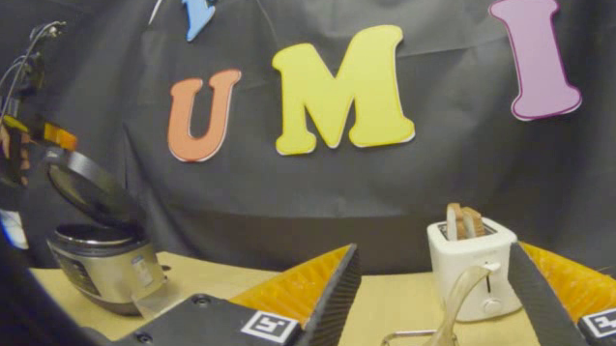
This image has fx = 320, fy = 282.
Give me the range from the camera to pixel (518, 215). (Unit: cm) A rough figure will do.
It's 55cm away.
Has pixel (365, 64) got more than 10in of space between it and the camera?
yep
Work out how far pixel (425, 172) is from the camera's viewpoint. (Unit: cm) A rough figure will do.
Close to 63cm.
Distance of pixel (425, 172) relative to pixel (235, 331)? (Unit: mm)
I'd say 615mm.
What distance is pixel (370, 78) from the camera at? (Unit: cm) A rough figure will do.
About 70cm.
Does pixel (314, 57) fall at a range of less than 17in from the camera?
nope
